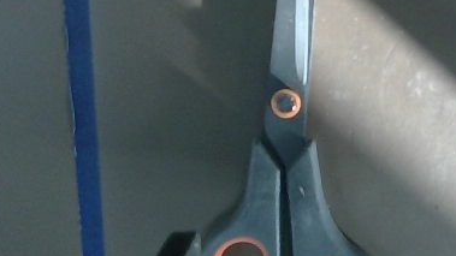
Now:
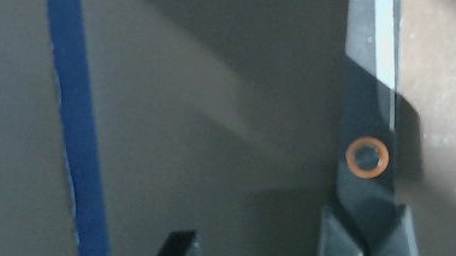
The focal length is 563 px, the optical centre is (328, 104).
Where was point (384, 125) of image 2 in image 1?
[299, 82]
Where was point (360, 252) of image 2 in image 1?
[278, 170]
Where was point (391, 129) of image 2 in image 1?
[304, 85]
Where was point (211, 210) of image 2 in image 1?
[174, 136]
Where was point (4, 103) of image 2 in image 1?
[25, 48]
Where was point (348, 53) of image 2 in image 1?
[275, 29]
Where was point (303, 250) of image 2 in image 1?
[240, 169]
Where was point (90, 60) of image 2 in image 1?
[92, 20]
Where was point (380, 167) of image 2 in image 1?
[294, 111]
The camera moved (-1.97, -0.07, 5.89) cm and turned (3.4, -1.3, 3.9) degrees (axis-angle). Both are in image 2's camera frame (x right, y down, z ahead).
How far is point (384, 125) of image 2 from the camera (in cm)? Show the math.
Same point in image 1: (299, 82)
Lens distortion: small
With the camera's turn undone = (299, 82) rotated by (-3.4, 1.3, -3.9) degrees = (312, 117)
Shift in x = 312 - 384 = -72 px
Pixels from centre = 312 - 328 = -16 px
Depth = (focal length * move right - pixels from centre * move ahead) / shift = (563 * (-1.97) - (-16) * 5.89) / (-72) = (-1109.11 - (-94.24)) / (-72) = -1014.87 / (-72) = 14.1 cm
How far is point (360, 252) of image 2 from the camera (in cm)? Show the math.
Same point in image 1: (278, 170)
Lens distortion: small
With the camera's turn undone = (278, 170) rotated by (-3.4, 1.3, -3.9) degrees = (296, 207)
Shift in x = 296 - 360 = -64 px
Pixels from centre = 296 - 328 = -32 px
Depth = (focal length * move right - pixels from centre * move ahead) / shift = (563 * (-1.97) - (-32) * 5.89) / (-64) = (-1109.11 - (-188.48)) / (-64) = -920.63 / (-64) = 14.4 cm
